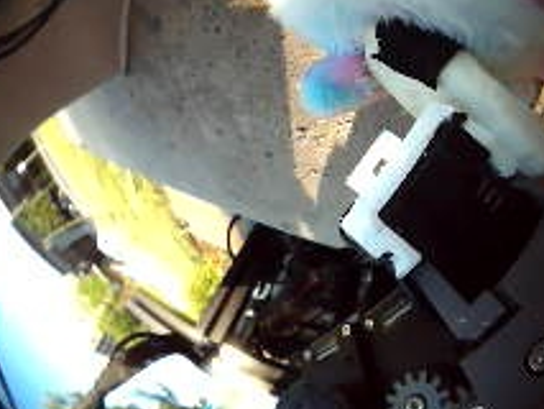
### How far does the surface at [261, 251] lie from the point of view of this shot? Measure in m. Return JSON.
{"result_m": 0.324}

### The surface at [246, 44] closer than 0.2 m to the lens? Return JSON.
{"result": true}

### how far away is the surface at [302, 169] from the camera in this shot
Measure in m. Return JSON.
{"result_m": 0.150}

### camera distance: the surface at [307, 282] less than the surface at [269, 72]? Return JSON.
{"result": false}

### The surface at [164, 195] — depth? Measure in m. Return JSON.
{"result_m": 1.644}

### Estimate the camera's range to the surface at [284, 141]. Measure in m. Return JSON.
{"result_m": 0.137}

